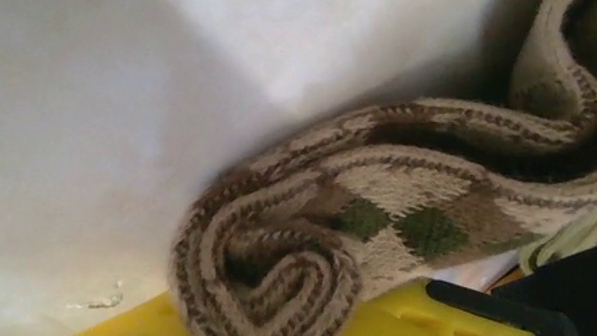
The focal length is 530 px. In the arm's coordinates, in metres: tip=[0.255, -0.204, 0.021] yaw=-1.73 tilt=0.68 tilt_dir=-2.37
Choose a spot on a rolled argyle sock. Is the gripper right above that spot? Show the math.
Rolled argyle sock: at (414, 197)
Going straight down, the gripper lands at: (229, 266)
Error right in the image ≈ 0.023 m
Error up in the image ≈ 0.026 m
Image right, in the arm's axes = (cos(yaw), sin(yaw)) = (cos(-1.73), sin(-1.73)) = (-0.159, -0.987)
Image up, in the arm's axes = (-sin(yaw), cos(yaw)) = (0.987, -0.159)
Move = error right × image right + error up × image up = 0.023 × (-0.159, -0.987) + 0.026 × (0.987, -0.159) = (0.022, -0.027) m
Goal = tip + move = (0.255, -0.204) + (0.022, -0.027) = (0.277, -0.231) m
Length of the move = √(0.022² + (-0.027)²) = 0.035 m
Lined up (within 0.02 m)? 0.035 ≥ 0.02, so no
